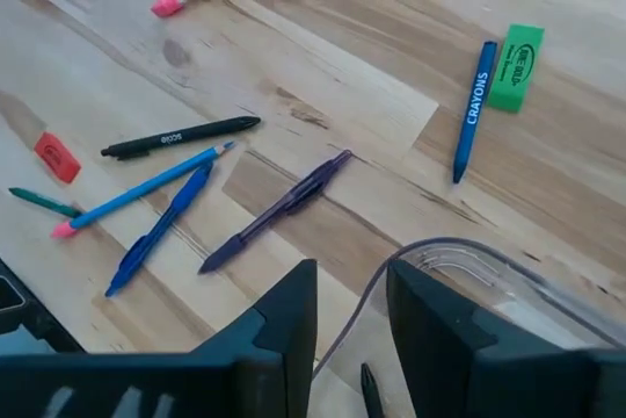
1. Suppose the red eraser @ (56, 157) is dragged straight away from the green eraser @ (518, 67). Which way does it move in the camera's view, left or right?
left
2. From the camera's view, does the green eraser @ (518, 67) add to the count of things on the gripper's left side?
no
3. Is it correct to say that the red eraser @ (56, 157) sits farther from the camera than the green eraser @ (518, 67)?
yes
4. Someone says the green eraser @ (518, 67) is nearer to the camera than the red eraser @ (56, 157). Are they right?
yes
